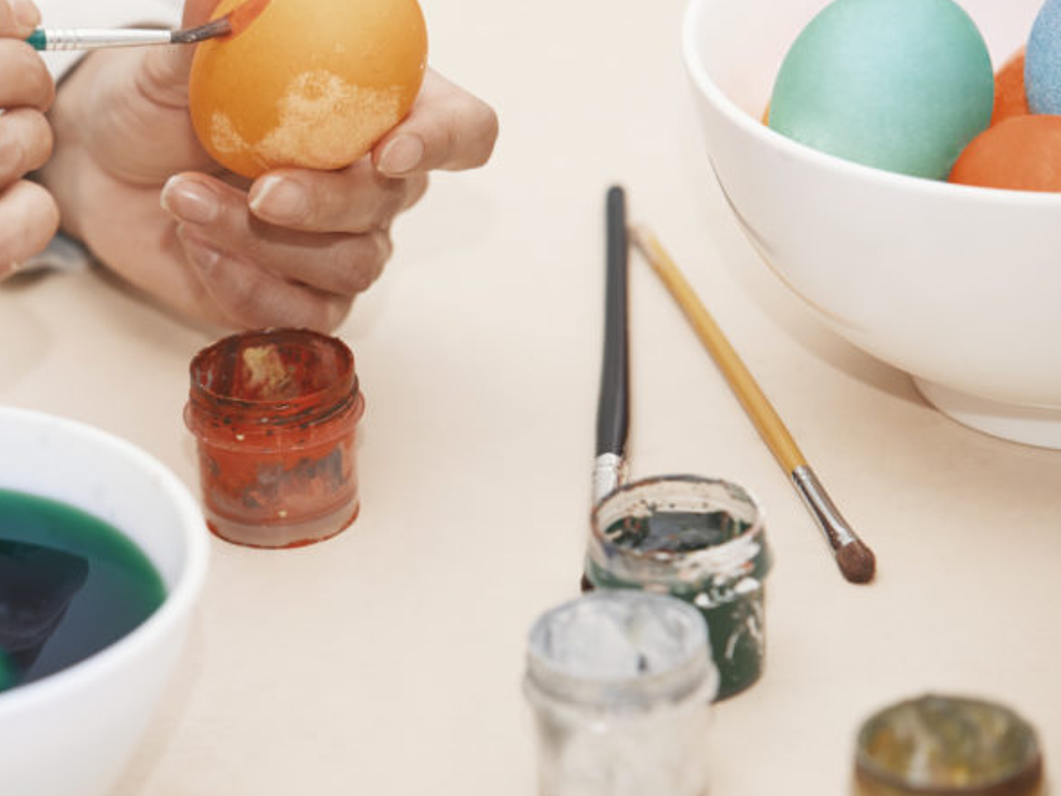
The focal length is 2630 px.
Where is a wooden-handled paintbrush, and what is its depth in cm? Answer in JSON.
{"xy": [763, 417], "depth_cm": 58.9}
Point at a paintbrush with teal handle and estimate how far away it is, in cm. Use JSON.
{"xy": [40, 44], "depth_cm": 58.6}
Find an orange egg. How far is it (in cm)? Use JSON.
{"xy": [311, 63], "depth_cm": 57.7}
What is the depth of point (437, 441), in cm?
60.6
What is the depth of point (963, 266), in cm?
52.7
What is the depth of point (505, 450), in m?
0.597
